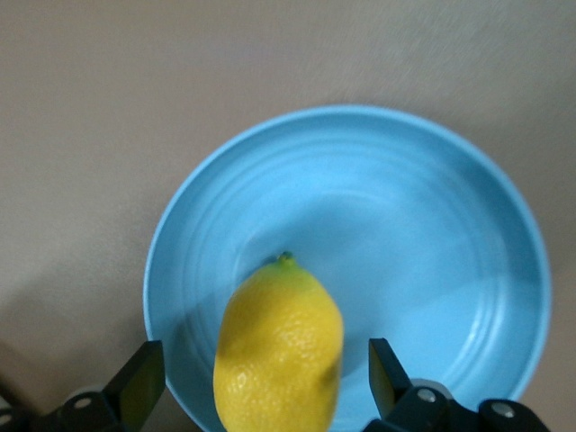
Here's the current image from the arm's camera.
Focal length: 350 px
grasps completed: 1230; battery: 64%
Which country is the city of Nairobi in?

Nairobi is in Kenya.

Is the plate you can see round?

Yes, the plate is round.

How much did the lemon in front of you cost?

I can't tell from the photo what the lemon cost.

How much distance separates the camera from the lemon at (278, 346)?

14.6 cm.

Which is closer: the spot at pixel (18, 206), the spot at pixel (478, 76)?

The spot at pixel (478, 76).

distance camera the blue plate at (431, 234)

18.0 cm.

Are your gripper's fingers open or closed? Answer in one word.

Open

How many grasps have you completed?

1230 grasps

